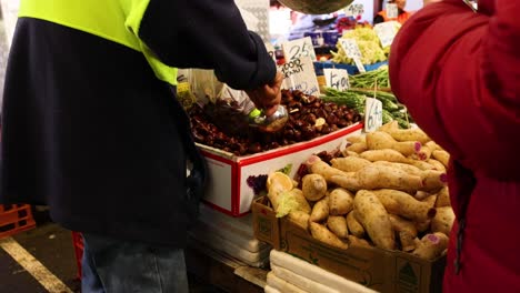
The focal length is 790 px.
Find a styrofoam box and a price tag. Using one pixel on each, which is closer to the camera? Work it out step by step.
Styrofoam box: at (258, 164), depth ~ 224.9 cm
Price tag: at (300, 76), depth ~ 282.9 cm
Compare the depths: 224.9 < 282.9
Closer: styrofoam box
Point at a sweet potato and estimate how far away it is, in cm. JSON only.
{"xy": [387, 179], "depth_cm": 210.1}
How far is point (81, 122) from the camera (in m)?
1.870
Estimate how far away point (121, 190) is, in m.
1.912
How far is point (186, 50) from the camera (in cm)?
181.4
